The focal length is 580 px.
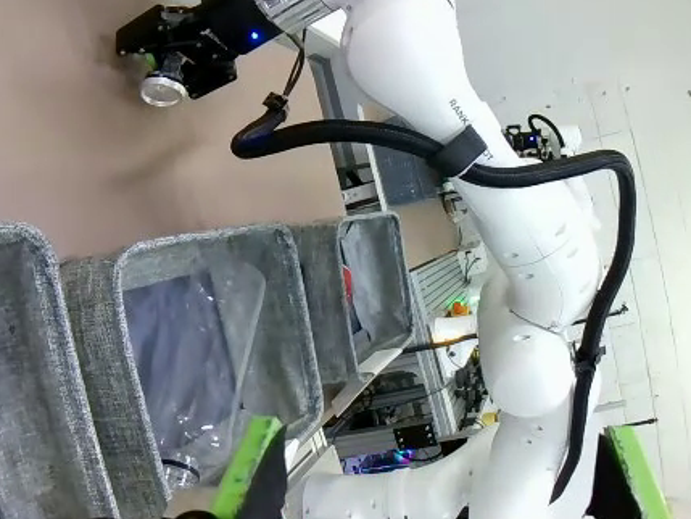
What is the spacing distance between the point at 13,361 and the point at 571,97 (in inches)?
137.58

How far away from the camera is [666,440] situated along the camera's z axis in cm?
324.6

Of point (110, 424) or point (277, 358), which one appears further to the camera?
point (277, 358)

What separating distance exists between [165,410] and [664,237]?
3.363 m

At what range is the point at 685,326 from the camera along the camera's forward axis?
317.5 centimetres

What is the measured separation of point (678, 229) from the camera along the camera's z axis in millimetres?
3155

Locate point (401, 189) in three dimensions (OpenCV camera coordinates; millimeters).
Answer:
(196, -248, 2043)

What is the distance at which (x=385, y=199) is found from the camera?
200.9 centimetres

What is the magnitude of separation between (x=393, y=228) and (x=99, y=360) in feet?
2.489

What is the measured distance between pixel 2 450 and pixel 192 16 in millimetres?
411

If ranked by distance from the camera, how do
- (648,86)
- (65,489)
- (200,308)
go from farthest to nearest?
(648,86), (200,308), (65,489)

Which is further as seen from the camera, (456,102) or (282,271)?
(282,271)

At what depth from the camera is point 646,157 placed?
10.450ft

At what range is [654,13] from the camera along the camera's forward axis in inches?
121.64

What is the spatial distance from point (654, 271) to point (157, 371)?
10.958 ft

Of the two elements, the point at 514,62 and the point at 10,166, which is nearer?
the point at 10,166

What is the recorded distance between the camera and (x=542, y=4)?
10.740ft

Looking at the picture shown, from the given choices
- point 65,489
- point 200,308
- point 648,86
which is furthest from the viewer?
point 648,86

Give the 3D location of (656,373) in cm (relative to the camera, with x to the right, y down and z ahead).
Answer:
(193.6, 69.4, 324.3)

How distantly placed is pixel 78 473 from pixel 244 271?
407mm

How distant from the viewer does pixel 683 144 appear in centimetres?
311.5

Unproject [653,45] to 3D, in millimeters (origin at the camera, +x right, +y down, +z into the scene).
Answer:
(1874, -1359, 3116)

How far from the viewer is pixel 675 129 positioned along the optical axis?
3123 mm
